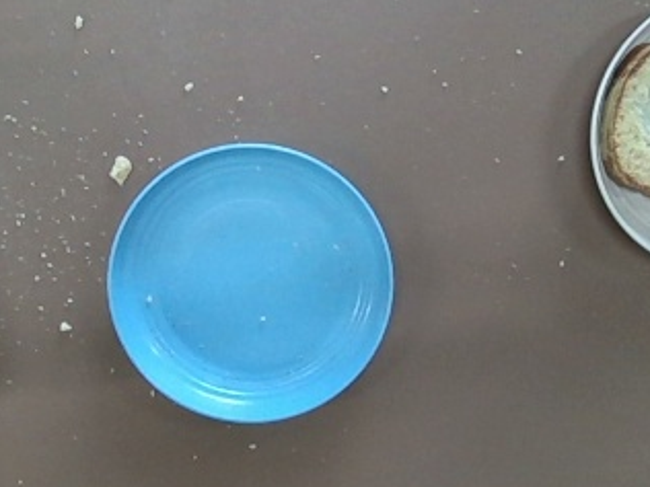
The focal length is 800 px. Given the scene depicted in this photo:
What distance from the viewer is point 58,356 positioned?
1.882 ft

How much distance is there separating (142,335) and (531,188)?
0.30m

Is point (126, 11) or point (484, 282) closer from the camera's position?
point (126, 11)

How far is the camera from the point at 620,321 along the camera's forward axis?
0.60 meters

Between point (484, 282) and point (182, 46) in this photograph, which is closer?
point (182, 46)

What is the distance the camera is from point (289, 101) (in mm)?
556

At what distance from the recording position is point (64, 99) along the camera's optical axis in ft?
1.78

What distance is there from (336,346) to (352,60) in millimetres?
203

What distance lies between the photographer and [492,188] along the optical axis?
57.7 centimetres

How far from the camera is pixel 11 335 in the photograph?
568 millimetres

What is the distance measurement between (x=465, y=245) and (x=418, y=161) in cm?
7.1

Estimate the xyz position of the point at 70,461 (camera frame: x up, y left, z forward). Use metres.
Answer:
(-0.162, 0.189, 0.587)

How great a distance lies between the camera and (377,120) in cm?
56.3

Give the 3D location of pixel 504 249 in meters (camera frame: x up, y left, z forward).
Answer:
(-0.004, -0.130, 0.585)

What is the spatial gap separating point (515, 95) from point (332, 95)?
0.425 feet

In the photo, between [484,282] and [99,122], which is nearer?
[99,122]

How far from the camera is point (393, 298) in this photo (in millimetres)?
585

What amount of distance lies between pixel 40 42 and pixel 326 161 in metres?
0.21

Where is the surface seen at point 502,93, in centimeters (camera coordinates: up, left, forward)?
(10.6, -12.5, 56.7)

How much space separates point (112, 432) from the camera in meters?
0.59

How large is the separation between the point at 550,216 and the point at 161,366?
0.980ft
